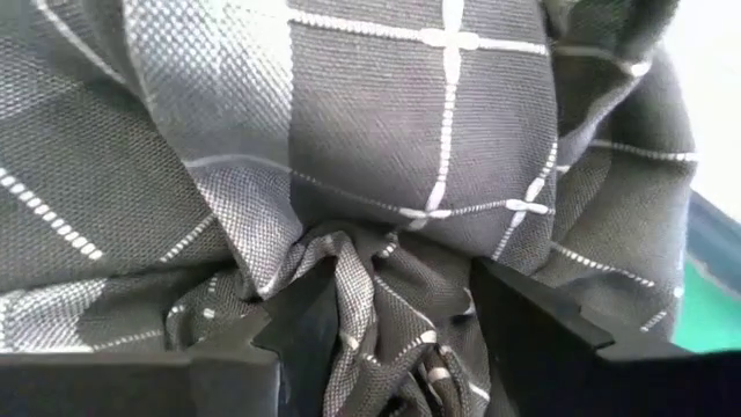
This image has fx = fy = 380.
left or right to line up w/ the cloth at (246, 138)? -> I'm going with left.
